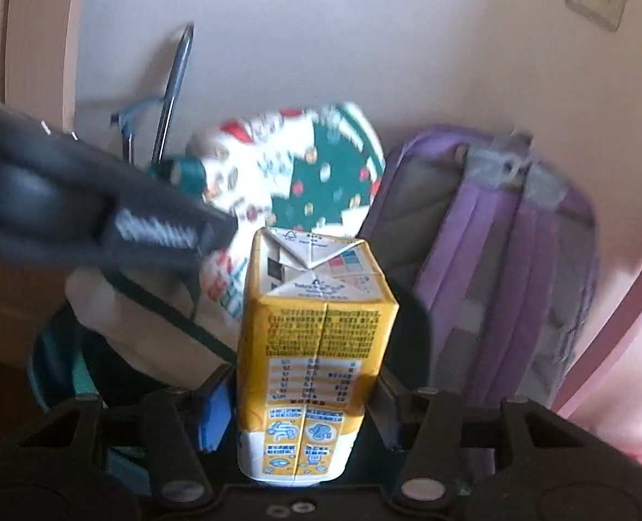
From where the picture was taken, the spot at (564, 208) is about seventeen inches away.
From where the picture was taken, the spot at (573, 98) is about eighteen inches away.
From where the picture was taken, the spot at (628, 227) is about twenty inches away.
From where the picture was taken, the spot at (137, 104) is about twenty inches away.
